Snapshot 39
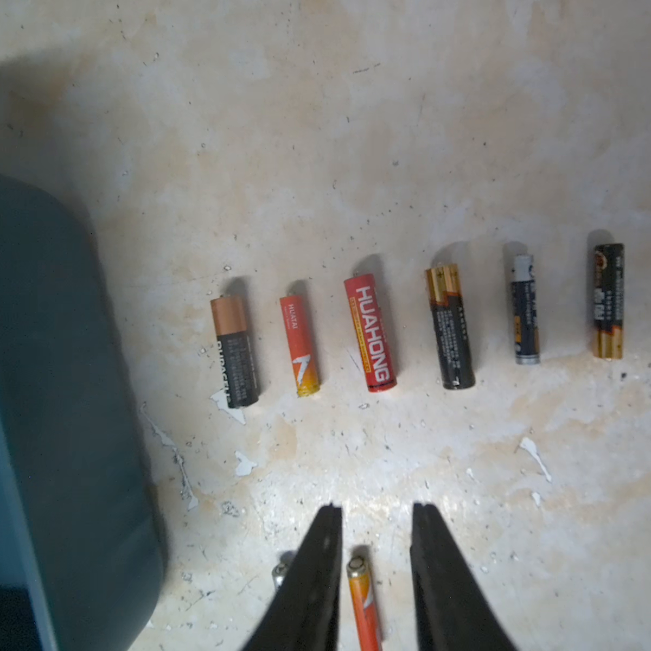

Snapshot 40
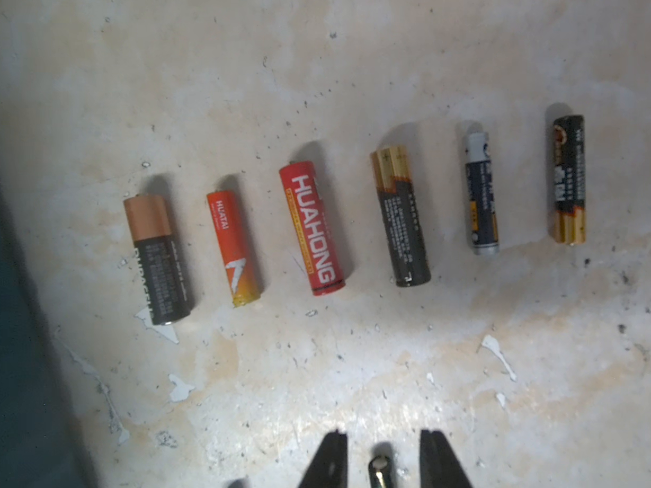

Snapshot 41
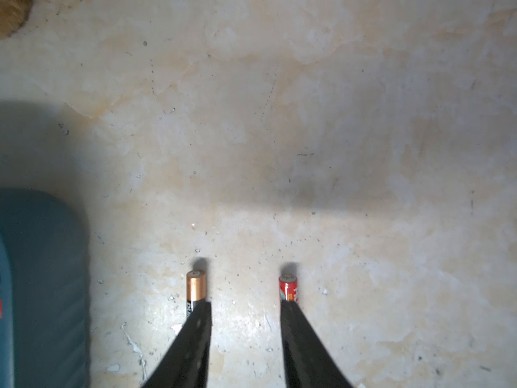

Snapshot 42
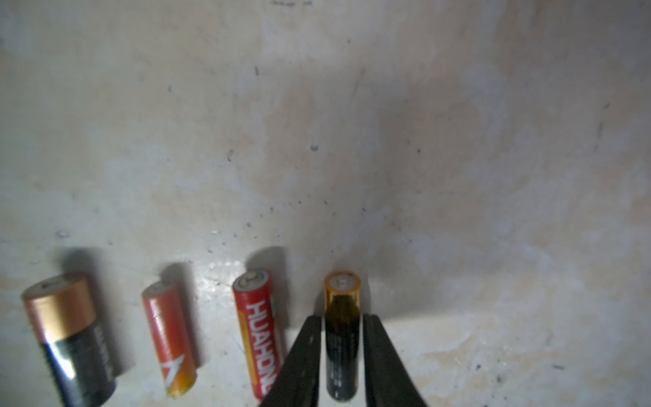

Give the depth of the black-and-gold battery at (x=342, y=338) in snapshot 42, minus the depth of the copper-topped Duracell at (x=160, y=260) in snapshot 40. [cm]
-5.5
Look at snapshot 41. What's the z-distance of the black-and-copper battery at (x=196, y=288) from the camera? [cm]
15.6
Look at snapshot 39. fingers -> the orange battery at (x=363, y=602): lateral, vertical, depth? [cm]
left 0.4, then down 9.5, then forward 3.4
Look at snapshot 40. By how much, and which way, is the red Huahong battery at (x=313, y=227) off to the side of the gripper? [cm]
left 2.5
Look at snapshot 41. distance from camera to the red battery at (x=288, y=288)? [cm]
15.6
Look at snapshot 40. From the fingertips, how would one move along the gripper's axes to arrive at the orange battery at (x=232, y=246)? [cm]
left 5.8, then up 2.7, then forward 6.3
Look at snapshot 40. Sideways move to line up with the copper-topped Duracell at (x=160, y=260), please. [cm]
left 8.7
